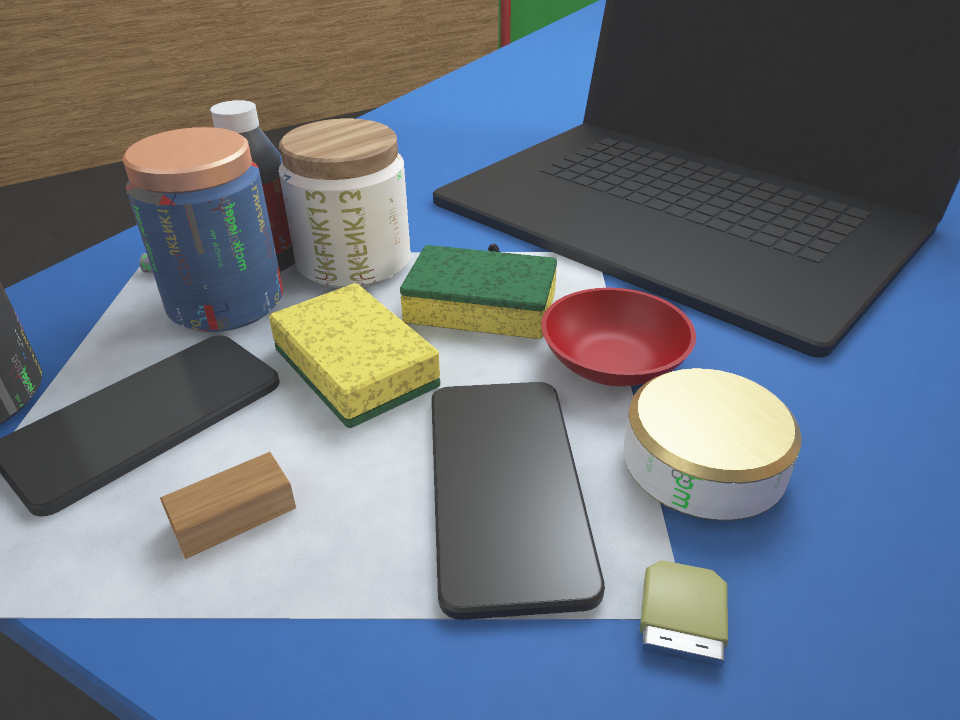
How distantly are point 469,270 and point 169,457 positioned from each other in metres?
0.22

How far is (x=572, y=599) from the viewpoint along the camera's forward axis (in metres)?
0.31

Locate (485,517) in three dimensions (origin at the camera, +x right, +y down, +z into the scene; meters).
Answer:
(0.003, 0.076, 0.350)

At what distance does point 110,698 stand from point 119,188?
9.520 feet

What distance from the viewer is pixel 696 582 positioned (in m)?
0.32

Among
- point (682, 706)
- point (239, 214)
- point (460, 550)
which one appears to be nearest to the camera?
point (682, 706)

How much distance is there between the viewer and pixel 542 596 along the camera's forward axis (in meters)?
0.32

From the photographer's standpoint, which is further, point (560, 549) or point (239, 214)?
point (239, 214)

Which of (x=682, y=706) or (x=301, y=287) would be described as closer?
(x=682, y=706)

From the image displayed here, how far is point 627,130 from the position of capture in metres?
0.75

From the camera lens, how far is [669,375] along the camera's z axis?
0.39m

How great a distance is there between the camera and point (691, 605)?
1.016ft

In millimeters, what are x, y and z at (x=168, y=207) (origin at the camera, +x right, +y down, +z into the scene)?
(-185, -90, 430)

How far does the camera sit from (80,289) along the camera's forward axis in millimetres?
538

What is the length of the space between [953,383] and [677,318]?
170 mm

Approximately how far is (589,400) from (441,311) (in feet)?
0.39

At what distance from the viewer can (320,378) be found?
1.371 ft
